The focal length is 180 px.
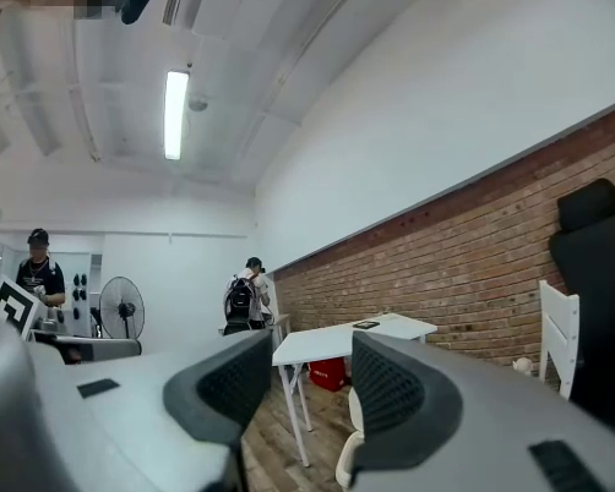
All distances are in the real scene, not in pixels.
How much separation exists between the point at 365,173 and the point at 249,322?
5.610 feet

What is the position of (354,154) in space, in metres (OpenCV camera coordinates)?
(0.393, -0.765, 1.413)

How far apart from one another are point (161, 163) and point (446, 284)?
401.9cm

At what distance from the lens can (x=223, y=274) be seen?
275.8 centimetres

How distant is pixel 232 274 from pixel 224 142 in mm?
2039

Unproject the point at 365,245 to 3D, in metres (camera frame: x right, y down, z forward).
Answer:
(0.497, -0.005, 1.523)

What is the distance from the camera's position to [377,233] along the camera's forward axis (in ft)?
4.66

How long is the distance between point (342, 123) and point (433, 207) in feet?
3.72

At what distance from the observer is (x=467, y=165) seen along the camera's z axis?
2.457ft

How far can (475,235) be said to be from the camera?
2.719 ft

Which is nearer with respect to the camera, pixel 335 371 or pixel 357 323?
pixel 357 323

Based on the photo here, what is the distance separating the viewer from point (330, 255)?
1905 millimetres

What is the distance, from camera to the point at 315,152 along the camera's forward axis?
1.86 m

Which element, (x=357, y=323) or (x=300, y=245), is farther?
(x=300, y=245)

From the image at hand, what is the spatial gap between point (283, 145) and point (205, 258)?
211.4 cm

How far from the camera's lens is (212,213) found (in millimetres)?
2934

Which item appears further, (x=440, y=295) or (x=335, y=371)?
(x=335, y=371)

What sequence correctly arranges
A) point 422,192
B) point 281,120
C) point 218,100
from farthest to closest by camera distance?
point 281,120 > point 218,100 > point 422,192

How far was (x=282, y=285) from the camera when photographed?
2.81 m

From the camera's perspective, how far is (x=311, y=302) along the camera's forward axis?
215.4 cm

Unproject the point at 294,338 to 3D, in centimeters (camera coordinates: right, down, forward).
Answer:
(-8.6, 60.5, 112.8)

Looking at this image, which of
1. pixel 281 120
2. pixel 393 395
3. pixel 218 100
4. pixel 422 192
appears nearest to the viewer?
pixel 393 395

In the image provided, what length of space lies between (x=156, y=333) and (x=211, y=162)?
2.71m
